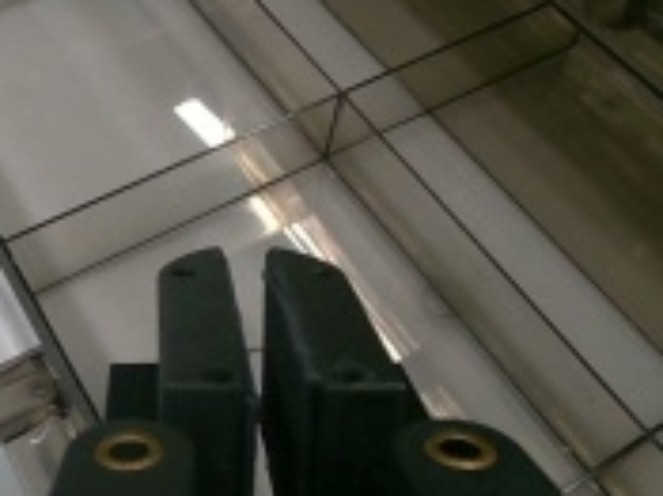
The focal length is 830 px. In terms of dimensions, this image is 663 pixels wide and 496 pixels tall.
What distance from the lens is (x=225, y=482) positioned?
0.072 m

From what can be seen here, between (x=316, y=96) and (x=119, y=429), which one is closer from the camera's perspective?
(x=119, y=429)

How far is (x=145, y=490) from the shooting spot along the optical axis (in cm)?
6.0

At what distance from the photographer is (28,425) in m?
0.105

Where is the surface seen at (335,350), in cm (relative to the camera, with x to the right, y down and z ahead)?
(0.0, 0.9, 7.7)

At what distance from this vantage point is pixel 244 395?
7.2 cm

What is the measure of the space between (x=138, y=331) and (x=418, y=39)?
9.2 cm

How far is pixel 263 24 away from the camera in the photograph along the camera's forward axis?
18.2 cm

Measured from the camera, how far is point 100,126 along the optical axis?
6.25 inches

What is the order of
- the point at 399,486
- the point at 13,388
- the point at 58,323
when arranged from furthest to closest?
1. the point at 58,323
2. the point at 13,388
3. the point at 399,486

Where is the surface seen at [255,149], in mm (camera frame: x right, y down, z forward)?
(-15, -19, 162)

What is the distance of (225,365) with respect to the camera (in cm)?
7.4

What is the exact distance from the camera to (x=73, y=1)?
0.177 m

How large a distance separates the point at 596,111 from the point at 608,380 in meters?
0.060

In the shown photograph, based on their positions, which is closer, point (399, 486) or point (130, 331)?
point (399, 486)

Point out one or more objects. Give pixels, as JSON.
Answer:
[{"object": "small clear handle", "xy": [20, 395]}]

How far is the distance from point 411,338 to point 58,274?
62 millimetres

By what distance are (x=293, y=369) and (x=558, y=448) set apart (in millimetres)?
75
